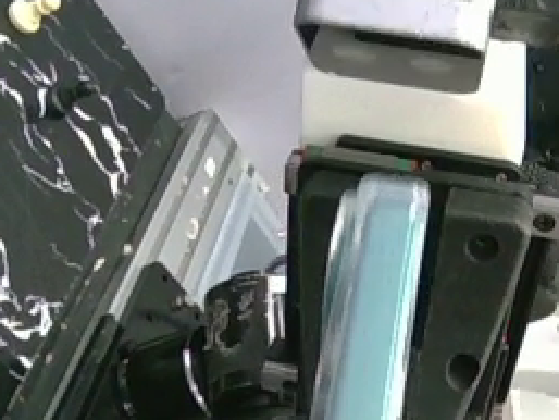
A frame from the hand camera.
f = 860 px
shallower of the spot at pixel (72,373) and the spot at pixel (240,29) = spot at pixel (72,373)
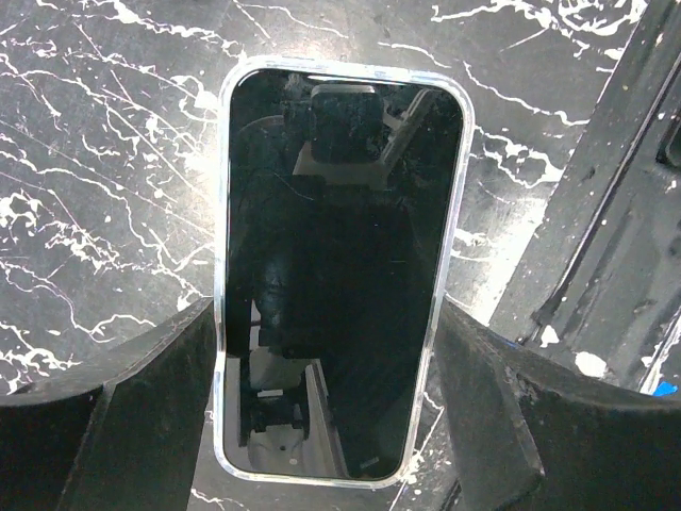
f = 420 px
shallower of the spot at pixel (477,373) and the spot at pixel (341,364) = spot at pixel (477,373)
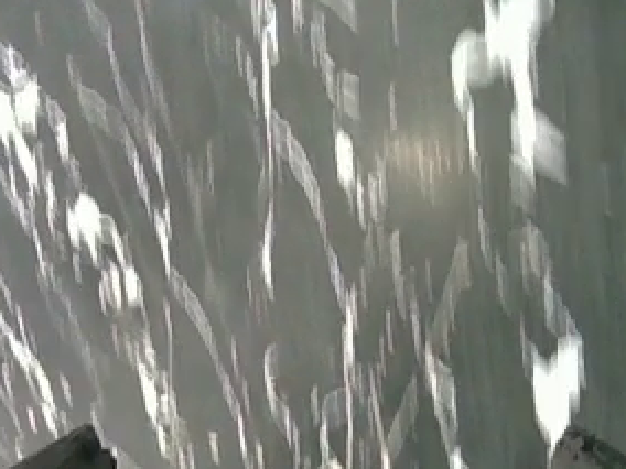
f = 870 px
shallower of the spot at pixel (446,194) and the spot at pixel (281,415) = spot at pixel (446,194)
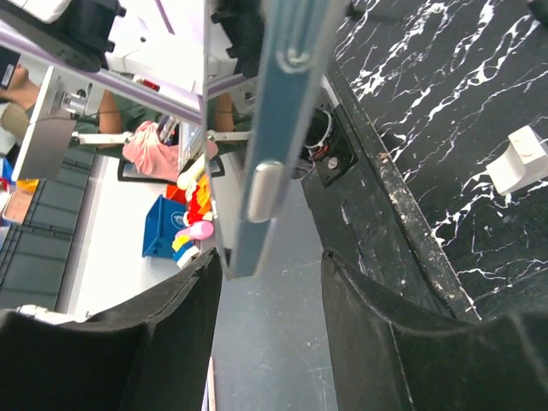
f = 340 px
shallower of the spot at pixel (66,77) and the spot at pixel (86,157) = spot at pixel (66,77)
